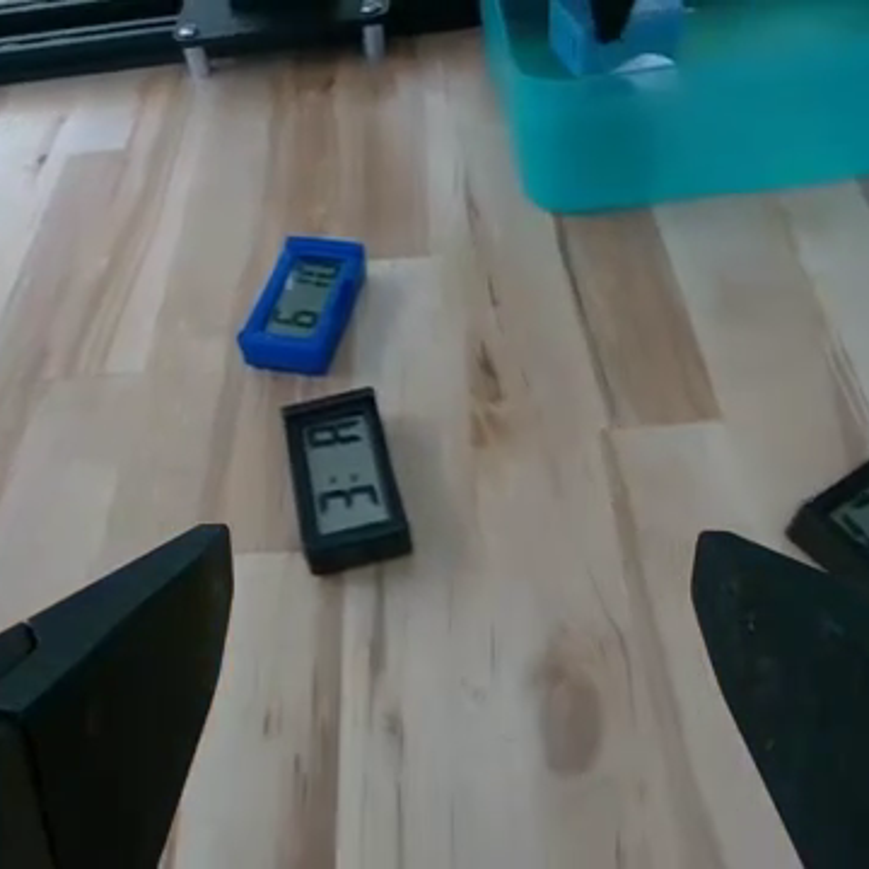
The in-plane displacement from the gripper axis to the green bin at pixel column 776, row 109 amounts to 14.0 cm to the right and 7.4 cm up.
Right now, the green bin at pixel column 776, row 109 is 28.6 cm from the gripper tips.
